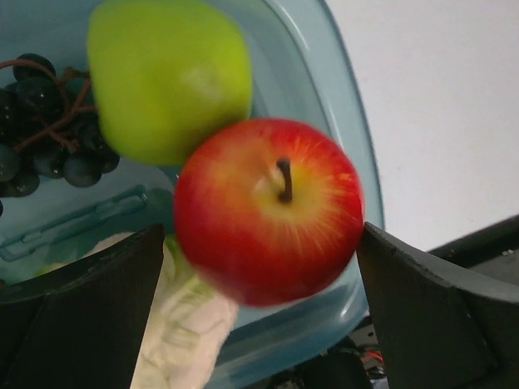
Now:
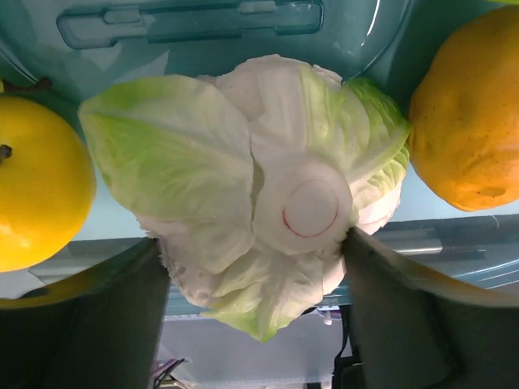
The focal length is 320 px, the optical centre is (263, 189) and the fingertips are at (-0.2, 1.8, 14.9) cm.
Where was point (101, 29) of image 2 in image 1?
[24, 246]
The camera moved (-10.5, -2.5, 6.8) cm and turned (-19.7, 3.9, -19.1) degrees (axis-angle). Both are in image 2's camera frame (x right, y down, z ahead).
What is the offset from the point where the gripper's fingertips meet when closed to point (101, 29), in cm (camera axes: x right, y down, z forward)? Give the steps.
Same point in image 1: (24, 246)
Lens distortion: small
With the camera's turn undone = (24, 246) rotated by (19.7, -3.9, 19.1) degrees = (-10, 43)
Parallax in x = -10 - 101 = -111 px
Pixels from centre = -10 - 263 = -273 px
Depth = (focal length * move right - pixels from centre * move ahead) / parallax = (320 * (-10.5) - (-273) * 6.8) / (-111) = (-3360 - (-1856.4)) / (-111) = -1503.6 / (-111) = 13.5 cm
Right of the camera ~ -7.0 cm
Down from the camera ~ -6.9 cm
Offset = (right, down, depth) - fingertips = (-7.0, -6.9, 13.5) - (-0.2, 1.8, 14.9) = (-6.8, -8.7, -1.4) cm
Would closing now pinch that exact spot? no
